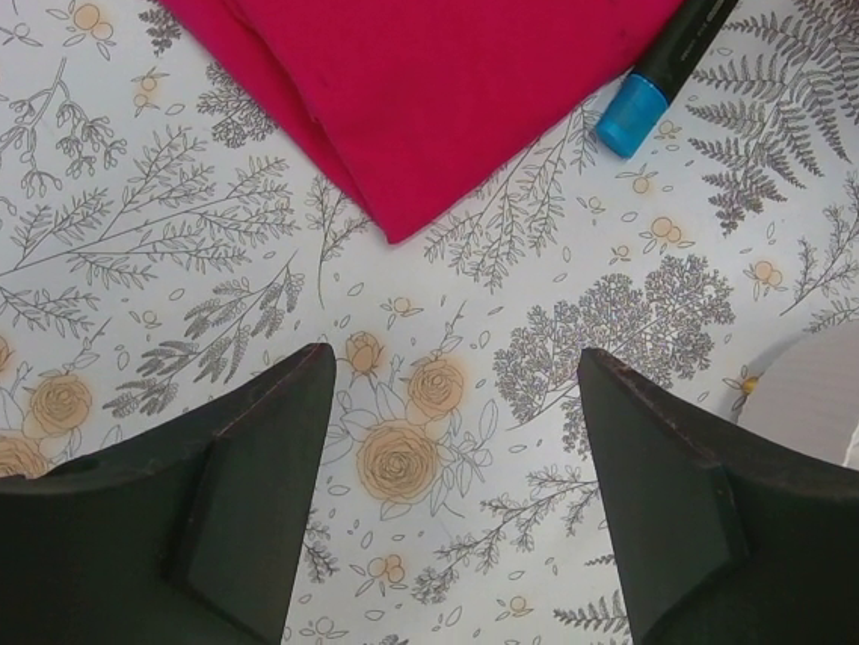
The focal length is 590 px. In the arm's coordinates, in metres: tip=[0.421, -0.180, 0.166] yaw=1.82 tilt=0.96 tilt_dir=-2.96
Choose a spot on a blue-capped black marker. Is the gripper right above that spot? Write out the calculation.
Blue-capped black marker: at (669, 58)
Going straight down, the gripper lands at: (428, 347)
Gap right in the picture ≈ 0.115 m
Gap up in the picture ≈ 0.142 m
Picture right, in the arm's axes = (cos(yaw), sin(yaw)) = (cos(1.82), sin(1.82)) = (-0.247, 0.969)
Picture up, in the arm's axes = (-sin(yaw), cos(yaw)) = (-0.969, -0.247)
Move = gap right × picture right + gap up × picture up = 0.115 × (-0.247, 0.969) + 0.142 × (-0.969, -0.247) = (-0.166, 0.076) m
Goal = tip + move = (0.421, -0.180) + (-0.166, 0.076) = (0.255, -0.104) m
Length of the move = √((-0.166)² + 0.076²) = 0.183 m
Lined up (within 0.02 m)? 0.183 ≥ 0.02, so no
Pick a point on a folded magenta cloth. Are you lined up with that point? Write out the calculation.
Folded magenta cloth: at (444, 41)
Going straight down, the gripper lands at: (428, 347)
Gap right in the picture ≈ 0.004 m
Gap up in the picture ≈ 0.142 m
Picture right, in the arm's axes = (cos(yaw), sin(yaw)) = (cos(1.82), sin(1.82)) = (-0.247, 0.969)
Picture up, in the arm's axes = (-sin(yaw), cos(yaw)) = (-0.969, -0.247)
Move = gap right × picture right + gap up × picture up = 0.004 × (-0.247, 0.969) + 0.142 × (-0.969, -0.247) = (-0.139, -0.031) m
Goal = tip + move = (0.421, -0.180) + (-0.139, -0.031) = (0.282, -0.211) m
Length of the move = √((-0.139)² + (-0.031)²) = 0.142 m
Lined up (within 0.02 m)? 0.142 ≥ 0.02, so no
